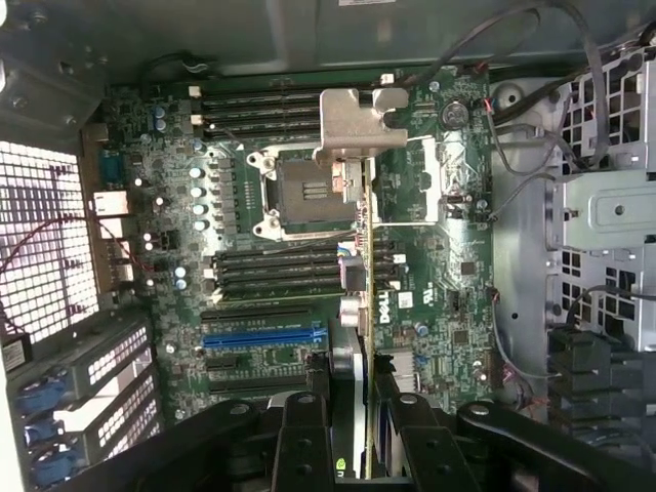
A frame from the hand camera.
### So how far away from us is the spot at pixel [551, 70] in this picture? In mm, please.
327

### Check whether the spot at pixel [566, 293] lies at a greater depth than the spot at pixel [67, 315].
yes

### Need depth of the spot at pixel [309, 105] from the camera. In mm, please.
312

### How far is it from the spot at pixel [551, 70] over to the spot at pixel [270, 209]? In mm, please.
257

